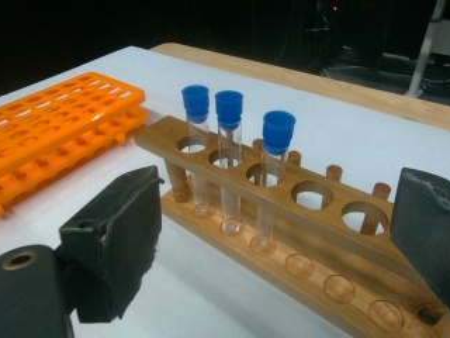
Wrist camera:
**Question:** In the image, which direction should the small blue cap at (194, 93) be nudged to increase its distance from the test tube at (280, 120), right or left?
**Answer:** left

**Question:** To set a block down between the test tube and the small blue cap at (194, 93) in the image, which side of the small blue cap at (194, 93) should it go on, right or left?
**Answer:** right

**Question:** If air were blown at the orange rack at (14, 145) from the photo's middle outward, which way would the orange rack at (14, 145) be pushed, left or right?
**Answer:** left

